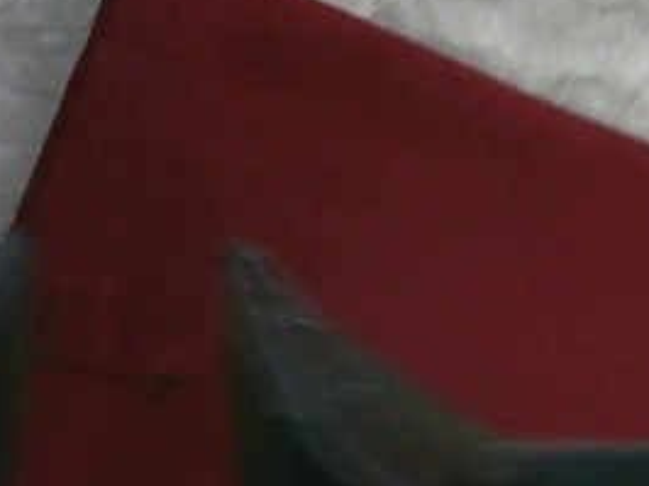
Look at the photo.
- Is the spot at pixel column 76, row 42 more distant from the camera than 90 millimeters?
- Yes.
- Depth reading at the spot at pixel column 457, row 8?
- About 222 millimeters.
- What is the distance between the camera and the spot at pixel column 467, row 211?
- About 225 millimeters.
- Who is nearer to the camera, the spot at pixel column 608, row 218 or the spot at pixel column 257, row 3?
- The spot at pixel column 257, row 3.
